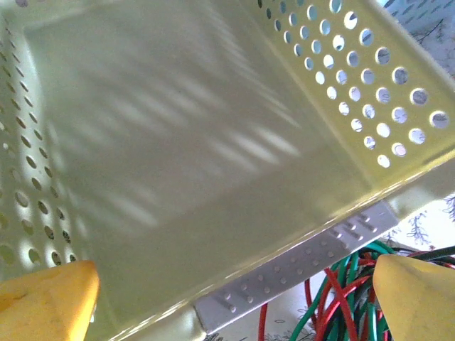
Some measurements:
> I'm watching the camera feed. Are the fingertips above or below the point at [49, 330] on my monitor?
Above.
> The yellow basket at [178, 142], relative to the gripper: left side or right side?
Left.
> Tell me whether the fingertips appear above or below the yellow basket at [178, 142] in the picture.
Below.
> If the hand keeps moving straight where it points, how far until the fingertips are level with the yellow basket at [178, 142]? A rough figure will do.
12 cm.
